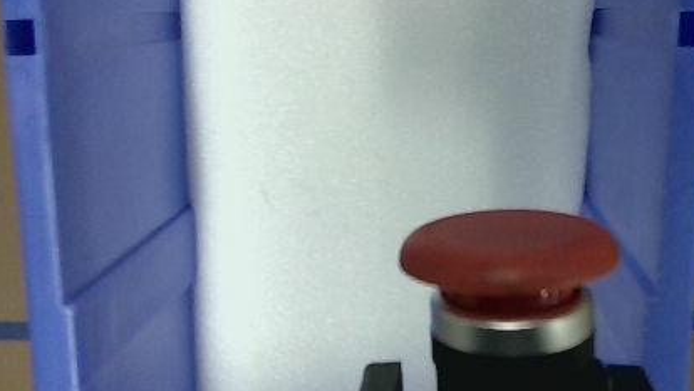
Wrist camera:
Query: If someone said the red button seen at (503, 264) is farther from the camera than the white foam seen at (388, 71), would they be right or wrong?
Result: wrong
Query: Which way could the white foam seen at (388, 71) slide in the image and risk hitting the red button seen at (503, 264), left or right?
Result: right
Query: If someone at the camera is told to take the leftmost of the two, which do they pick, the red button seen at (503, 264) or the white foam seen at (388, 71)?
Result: the white foam
